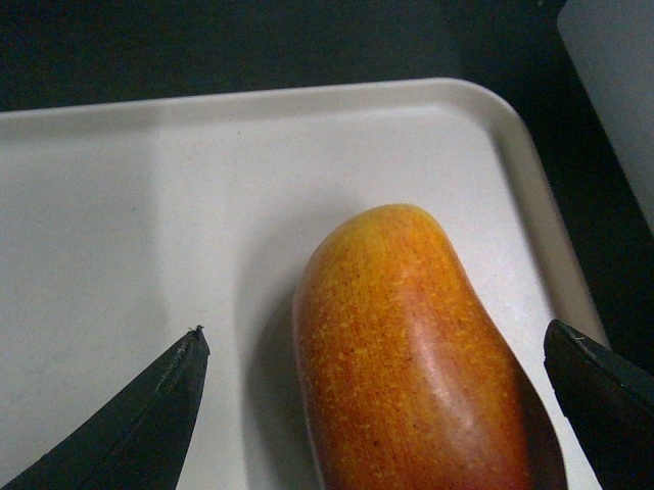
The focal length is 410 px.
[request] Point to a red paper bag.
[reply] not in frame
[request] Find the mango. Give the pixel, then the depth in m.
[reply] 414,357, 0.089m
